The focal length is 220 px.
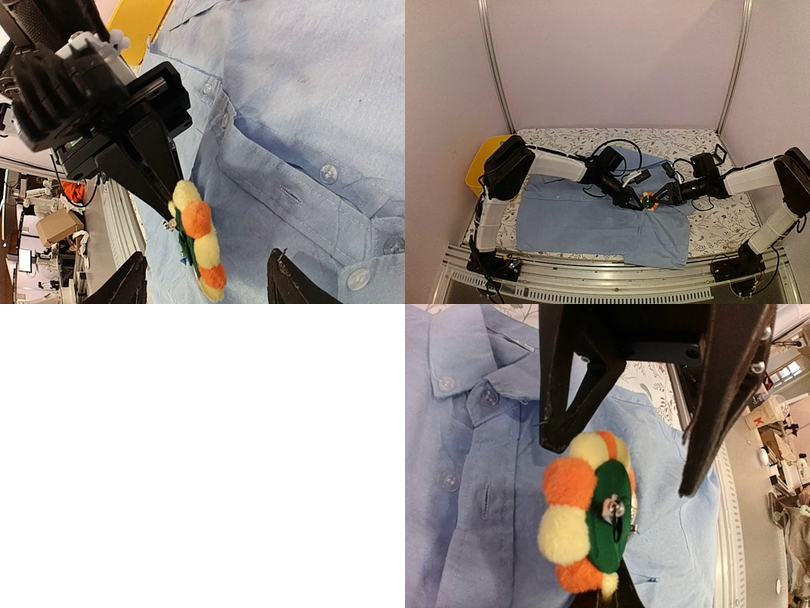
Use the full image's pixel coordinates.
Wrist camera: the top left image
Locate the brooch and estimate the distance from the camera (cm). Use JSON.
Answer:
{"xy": [201, 244], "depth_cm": 8.0}

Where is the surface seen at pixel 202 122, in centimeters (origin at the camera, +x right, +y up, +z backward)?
(-0.1, 3.2, -23.8)

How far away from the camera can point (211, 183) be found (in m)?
0.19

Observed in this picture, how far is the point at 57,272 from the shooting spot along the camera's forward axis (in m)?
2.34

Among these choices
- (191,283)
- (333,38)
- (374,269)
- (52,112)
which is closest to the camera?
(52,112)

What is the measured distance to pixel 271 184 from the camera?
0.464 ft

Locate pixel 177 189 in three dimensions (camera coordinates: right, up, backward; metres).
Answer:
(-0.012, -0.018, -0.098)

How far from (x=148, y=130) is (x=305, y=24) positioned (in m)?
0.16

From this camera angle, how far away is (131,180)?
0.395 feet

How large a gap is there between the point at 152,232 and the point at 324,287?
23.4cm

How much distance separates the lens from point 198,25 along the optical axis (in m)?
0.30

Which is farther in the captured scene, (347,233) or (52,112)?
(347,233)

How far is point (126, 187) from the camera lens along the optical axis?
0.12m

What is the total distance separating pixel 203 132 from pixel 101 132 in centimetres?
12.9

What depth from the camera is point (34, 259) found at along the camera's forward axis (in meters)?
2.27

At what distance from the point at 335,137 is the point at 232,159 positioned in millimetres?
82

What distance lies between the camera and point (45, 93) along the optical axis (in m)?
0.04

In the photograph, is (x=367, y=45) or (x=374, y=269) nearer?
(x=374, y=269)
